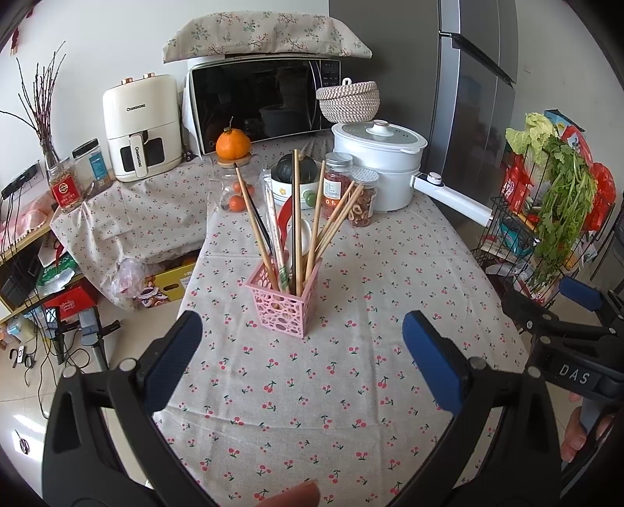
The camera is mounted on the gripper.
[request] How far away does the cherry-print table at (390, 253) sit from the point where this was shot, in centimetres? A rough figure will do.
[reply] About 46 centimetres
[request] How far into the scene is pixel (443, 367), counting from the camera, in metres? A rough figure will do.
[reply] About 0.07 metres
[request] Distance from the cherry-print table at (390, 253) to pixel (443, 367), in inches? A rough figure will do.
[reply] About 16 inches
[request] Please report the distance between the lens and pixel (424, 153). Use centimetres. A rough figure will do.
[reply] About 67 centimetres
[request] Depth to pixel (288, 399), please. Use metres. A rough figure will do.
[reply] About 0.26 metres
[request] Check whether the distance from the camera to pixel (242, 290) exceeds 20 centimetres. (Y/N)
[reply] Y
